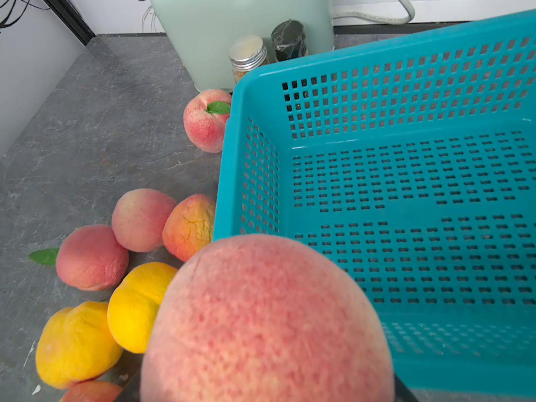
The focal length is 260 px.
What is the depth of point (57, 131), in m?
0.517
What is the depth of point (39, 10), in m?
0.599
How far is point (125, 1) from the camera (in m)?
0.583
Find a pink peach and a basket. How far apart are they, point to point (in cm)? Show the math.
Pink peach: at (92, 258), depth ≈ 29.2 cm
Basket: at (447, 155), depth ≈ 30.3 cm
Gap in the image plane ≈ 41.5 cm
Depth gap = 30.3 − 29.2 = 1.1 cm
Straight-line distance = √(gap in the image plane² + depth gap²) = √(41.5² + 1.1²) = 41.5 cm
